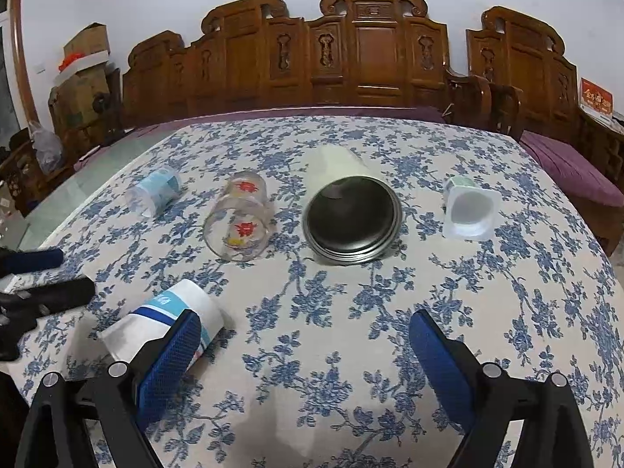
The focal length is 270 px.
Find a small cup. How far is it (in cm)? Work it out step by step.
Location: (236, 227)
Opposite edges: (221, 258), (265, 182)
Span in the image = √((265 − 221)² + (258 − 182)²) = 88 px
True span ≈ 10.1 cm
Depth = focal length × true span ÷ span in the image = 270 × 10.1 ÷ 88 = 31.0 cm
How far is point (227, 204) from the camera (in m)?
0.253
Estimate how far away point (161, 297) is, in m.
0.179
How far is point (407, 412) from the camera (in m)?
0.149
